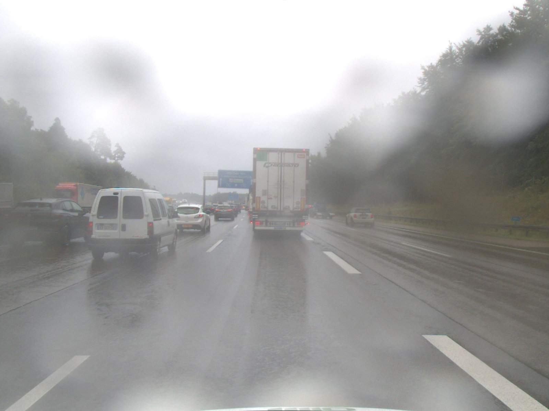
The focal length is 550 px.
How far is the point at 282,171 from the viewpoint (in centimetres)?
2538

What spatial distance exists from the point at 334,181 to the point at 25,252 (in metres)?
13.4

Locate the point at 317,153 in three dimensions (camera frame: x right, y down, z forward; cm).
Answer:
(196, -227, 2544)

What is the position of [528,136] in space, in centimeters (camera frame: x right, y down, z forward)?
(2164, -563, 4680)

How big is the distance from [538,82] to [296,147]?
2709 centimetres

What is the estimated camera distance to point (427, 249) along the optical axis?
20016mm

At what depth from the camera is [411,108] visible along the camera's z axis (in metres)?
73.7

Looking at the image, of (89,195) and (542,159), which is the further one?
(542,159)

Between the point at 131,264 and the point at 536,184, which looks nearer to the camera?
the point at 131,264

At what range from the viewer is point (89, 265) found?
46.8 ft

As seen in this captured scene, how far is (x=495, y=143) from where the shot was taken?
5008 centimetres

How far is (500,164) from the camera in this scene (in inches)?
1893

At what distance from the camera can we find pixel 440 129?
73350 millimetres

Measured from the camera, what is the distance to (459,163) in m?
57.9

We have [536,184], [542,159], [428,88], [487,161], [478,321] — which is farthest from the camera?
[428,88]

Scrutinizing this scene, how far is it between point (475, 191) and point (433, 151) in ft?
61.7

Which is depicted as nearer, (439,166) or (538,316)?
(538,316)

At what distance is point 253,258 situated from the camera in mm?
25344

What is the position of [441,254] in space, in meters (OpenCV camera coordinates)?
(5.44, 1.54, 17.95)

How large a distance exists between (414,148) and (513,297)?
6636 cm

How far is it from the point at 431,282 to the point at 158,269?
711cm

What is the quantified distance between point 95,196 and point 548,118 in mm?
33970

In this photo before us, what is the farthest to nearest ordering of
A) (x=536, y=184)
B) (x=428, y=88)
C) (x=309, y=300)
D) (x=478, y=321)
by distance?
1. (x=428, y=88)
2. (x=536, y=184)
3. (x=309, y=300)
4. (x=478, y=321)
